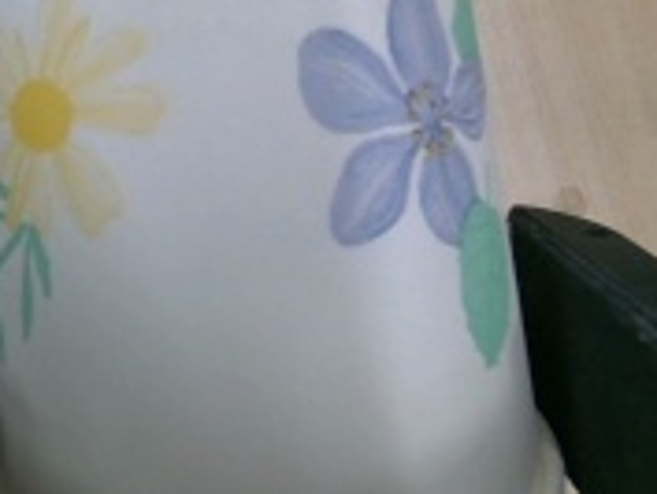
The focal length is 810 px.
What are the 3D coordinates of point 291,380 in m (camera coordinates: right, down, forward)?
(-0.003, 0.009, 0.058)

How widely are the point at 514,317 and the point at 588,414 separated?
0.01m

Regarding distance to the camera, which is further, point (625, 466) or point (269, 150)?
point (625, 466)

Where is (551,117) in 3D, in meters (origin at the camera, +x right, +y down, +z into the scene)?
(0.044, -0.026, 0.172)

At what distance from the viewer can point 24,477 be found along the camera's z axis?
0.206 feet

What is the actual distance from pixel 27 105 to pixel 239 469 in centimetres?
3.0

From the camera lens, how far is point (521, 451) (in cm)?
7.2

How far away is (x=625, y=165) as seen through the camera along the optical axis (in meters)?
0.17

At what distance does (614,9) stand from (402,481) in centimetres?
14.2

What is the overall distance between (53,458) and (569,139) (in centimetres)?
13.6

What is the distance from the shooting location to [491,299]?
0.221 feet

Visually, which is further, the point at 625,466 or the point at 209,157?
the point at 625,466

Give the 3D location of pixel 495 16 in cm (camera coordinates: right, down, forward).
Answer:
(3.4, -4.8, 17.4)

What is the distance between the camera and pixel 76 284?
0.06 m

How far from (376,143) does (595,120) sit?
0.13m

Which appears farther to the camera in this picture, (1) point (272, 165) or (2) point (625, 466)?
(2) point (625, 466)

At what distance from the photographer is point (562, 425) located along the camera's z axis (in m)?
0.08

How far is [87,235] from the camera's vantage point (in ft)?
0.18

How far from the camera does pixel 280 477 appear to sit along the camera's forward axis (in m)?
0.06

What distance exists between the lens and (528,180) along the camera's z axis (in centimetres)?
17.0
